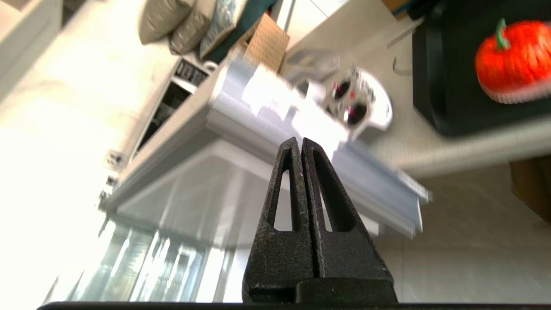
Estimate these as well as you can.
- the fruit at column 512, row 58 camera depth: 35 cm
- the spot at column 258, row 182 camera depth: 38 cm
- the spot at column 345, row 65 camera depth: 74 cm
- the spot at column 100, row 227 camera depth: 71 cm
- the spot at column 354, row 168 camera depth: 38 cm
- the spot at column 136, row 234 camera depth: 77 cm
